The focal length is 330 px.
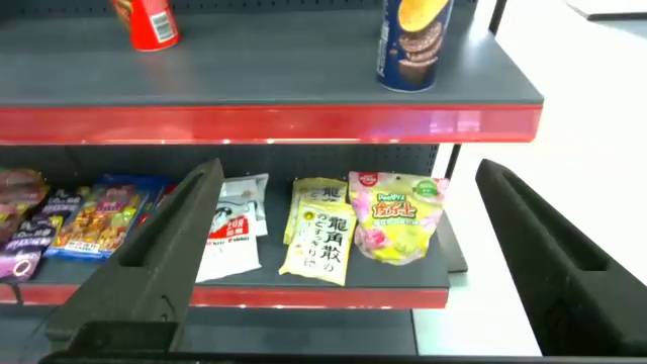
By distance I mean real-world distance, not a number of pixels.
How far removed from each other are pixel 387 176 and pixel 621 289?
1.721ft

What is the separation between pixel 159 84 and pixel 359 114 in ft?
0.776

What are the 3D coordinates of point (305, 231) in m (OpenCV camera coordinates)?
(-0.039, 0.104, 0.726)

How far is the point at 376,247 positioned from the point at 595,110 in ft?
6.754

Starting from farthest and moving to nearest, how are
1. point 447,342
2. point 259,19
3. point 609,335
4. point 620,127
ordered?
point 620,127, point 447,342, point 259,19, point 609,335

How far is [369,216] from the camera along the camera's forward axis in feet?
2.101

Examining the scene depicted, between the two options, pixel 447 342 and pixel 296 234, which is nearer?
pixel 296 234

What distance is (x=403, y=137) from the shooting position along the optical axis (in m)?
0.356

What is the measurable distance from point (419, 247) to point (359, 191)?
0.175 metres

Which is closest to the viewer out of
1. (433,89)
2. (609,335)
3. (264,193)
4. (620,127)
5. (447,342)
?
(609,335)

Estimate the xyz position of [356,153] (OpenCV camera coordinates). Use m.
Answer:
(0.078, -0.072, 0.804)

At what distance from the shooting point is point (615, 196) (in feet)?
5.144

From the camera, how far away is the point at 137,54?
1.535 feet

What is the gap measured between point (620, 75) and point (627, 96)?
0.242 metres

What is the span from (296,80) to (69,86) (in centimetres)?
27.4

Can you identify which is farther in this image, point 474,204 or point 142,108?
point 474,204

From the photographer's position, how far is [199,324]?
103.0cm

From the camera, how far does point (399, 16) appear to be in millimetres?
304

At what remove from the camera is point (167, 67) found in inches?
16.66

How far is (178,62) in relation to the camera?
0.436 meters

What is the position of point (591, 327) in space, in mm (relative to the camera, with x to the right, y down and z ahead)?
(55, 30, 69)

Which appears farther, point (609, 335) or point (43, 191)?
point (43, 191)

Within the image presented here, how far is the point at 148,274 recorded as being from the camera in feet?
0.238
